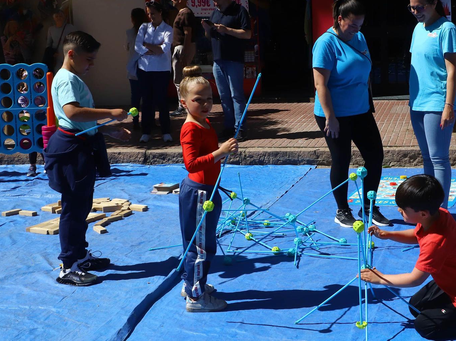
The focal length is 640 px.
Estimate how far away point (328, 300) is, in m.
3.613
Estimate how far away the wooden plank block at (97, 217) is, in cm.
564.1
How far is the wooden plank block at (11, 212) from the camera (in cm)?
592.6
